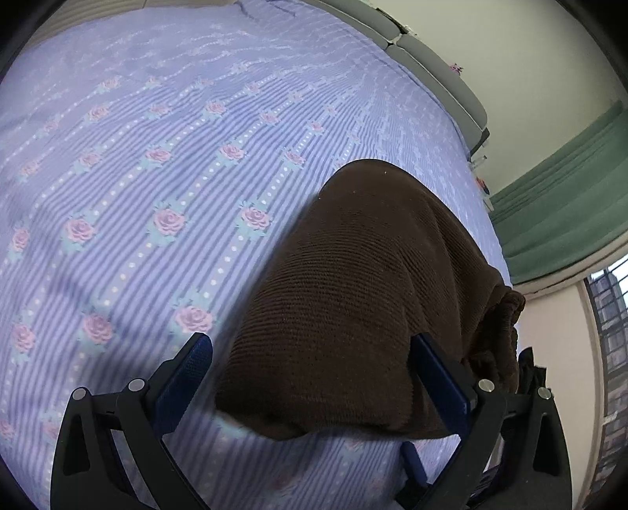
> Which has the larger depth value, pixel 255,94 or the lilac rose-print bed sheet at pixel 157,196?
pixel 255,94
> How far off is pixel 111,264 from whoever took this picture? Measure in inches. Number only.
4.4
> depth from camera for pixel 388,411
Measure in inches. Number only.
3.5
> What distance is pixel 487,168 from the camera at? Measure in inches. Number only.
62.8
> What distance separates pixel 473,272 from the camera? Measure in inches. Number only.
6.0
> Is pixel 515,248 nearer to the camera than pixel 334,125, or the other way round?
pixel 334,125
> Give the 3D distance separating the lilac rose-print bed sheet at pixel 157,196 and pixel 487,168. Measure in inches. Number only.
93.6
